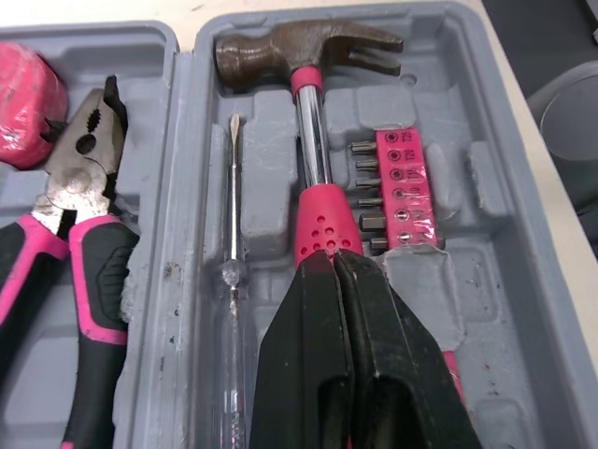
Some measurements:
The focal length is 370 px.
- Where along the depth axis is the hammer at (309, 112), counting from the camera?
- 14.2 centimeters.
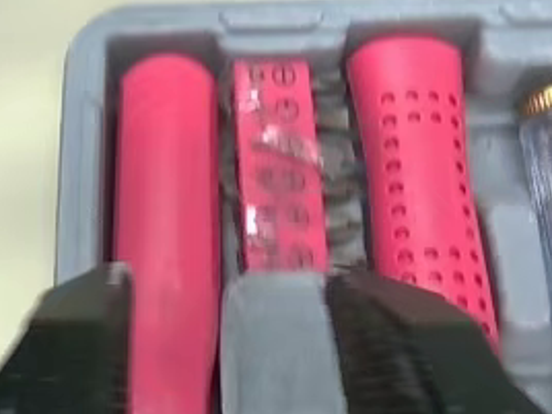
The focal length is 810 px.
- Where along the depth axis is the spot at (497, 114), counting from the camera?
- 17.8 centimeters.
